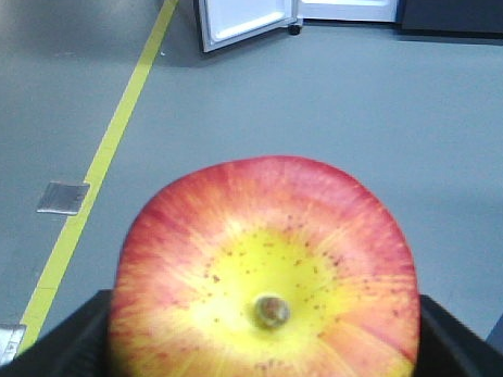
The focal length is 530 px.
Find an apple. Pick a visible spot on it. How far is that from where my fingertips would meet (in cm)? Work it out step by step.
Where the fingertips would meet: pixel (265, 331), depth ≈ 12.0 cm
Apple: pixel (263, 330), depth ≈ 10.3 cm
Forward = object depth - fingertip depth = 10.3 - 12.0 = -1.7 cm
Right of the fingertips ≈ 0.0 cm
Down from the fingertips ≈ -0.4 cm
Distance = sqrt(forward^2 + right^2 + down^2) = sqrt((-1.7)^2 + 0.0^2 + (-0.4)^2) = 1.7 cm
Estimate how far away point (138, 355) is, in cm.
9.1
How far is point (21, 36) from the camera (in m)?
2.065
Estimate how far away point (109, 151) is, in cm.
163.2
